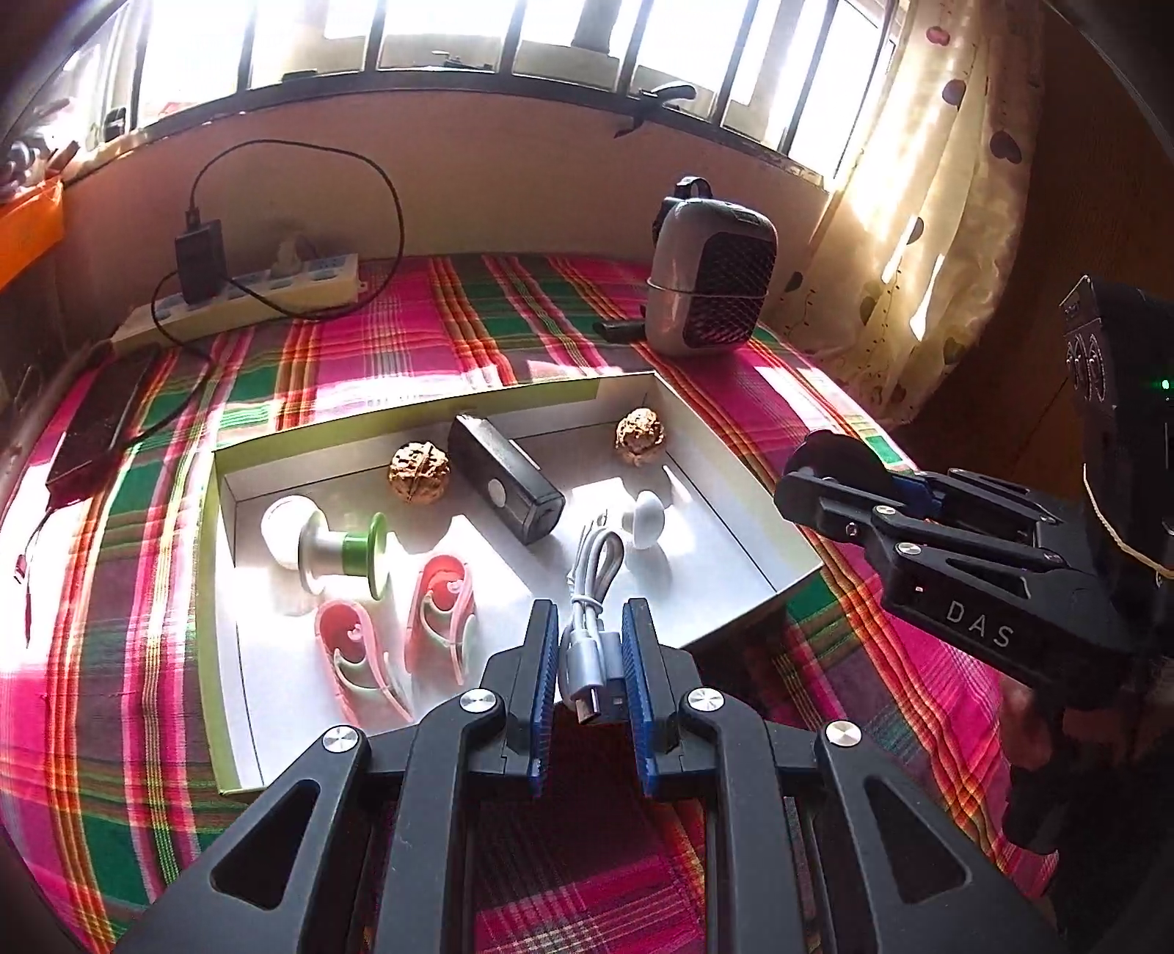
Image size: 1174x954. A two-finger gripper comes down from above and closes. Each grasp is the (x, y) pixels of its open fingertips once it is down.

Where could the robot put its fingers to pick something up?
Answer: [[611, 507], [669, 561]]

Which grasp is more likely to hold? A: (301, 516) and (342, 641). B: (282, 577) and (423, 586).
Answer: B

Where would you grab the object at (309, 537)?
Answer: [[296, 580], [408, 566]]

